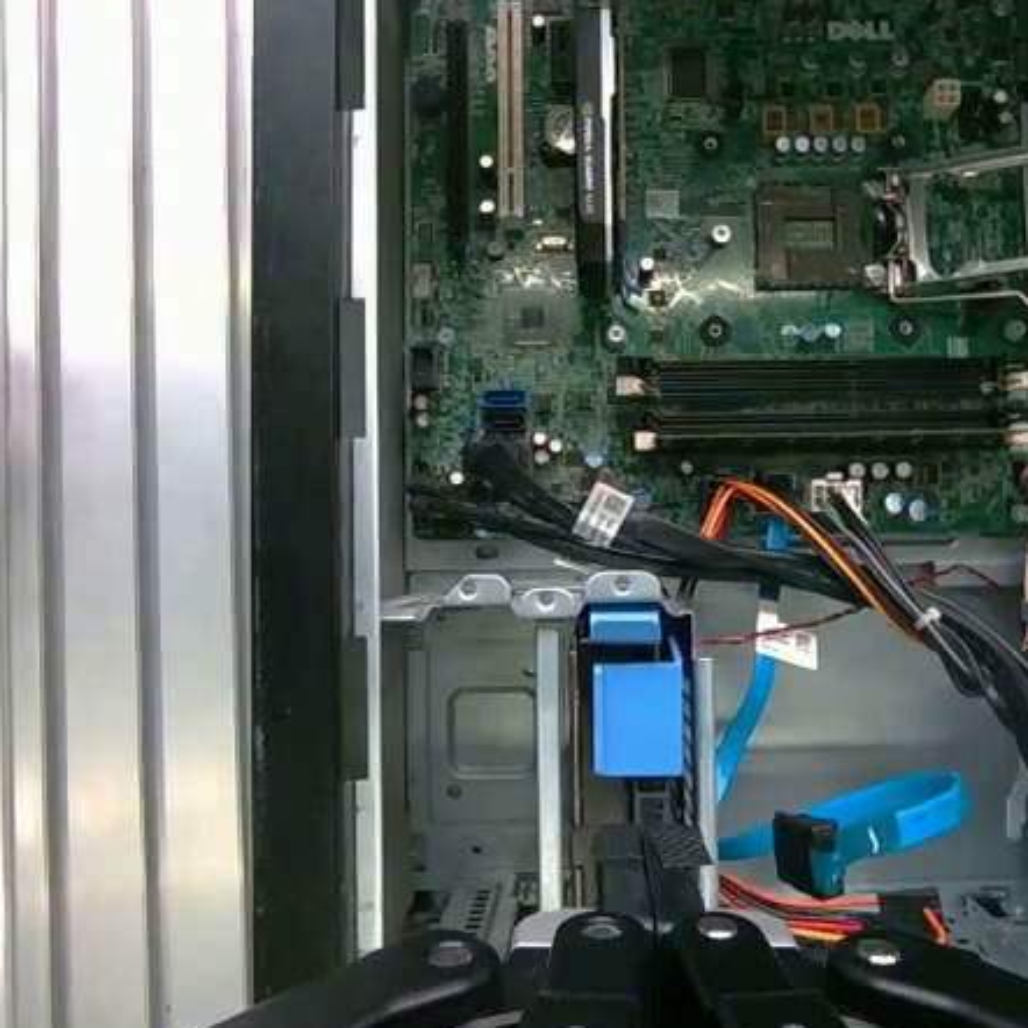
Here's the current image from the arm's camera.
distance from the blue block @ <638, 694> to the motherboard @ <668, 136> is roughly 24.4 centimetres
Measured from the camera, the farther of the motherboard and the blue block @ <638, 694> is the motherboard.
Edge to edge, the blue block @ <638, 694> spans 2.1 centimetres.
